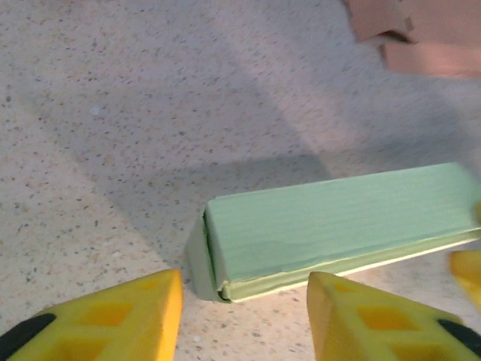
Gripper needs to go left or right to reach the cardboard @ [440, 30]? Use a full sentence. In this image, the cardboard @ [440, 30] sits on the gripper's right.
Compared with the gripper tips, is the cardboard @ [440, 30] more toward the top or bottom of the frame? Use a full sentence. The cardboard @ [440, 30] is nearer the top of the frame than the gripper tips.
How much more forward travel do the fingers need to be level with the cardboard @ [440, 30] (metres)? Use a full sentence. Measured along the approach axis, the fingertips are short of the cardboard @ [440, 30] by 0.343 m.
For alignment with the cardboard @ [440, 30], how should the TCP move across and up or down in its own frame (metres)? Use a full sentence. The alignment correction needed for the cardboard @ [440, 30] in the gripper's own frame is 0.241 m to the right and 0.075 m up.
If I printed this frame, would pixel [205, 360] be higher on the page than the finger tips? No.
